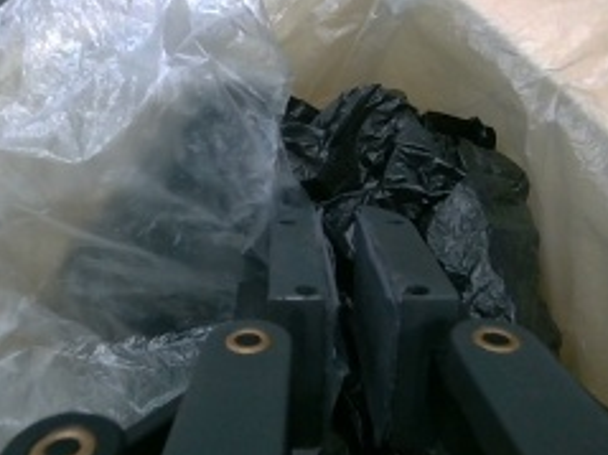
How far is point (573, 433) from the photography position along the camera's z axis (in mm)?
54

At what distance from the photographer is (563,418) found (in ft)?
0.18

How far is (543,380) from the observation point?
62mm

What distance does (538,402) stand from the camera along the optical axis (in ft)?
0.19

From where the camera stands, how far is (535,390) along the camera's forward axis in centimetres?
6.0

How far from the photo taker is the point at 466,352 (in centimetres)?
6.6

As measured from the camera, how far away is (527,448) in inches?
2.05

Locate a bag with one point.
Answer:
(69, 163)

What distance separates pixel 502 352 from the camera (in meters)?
0.07
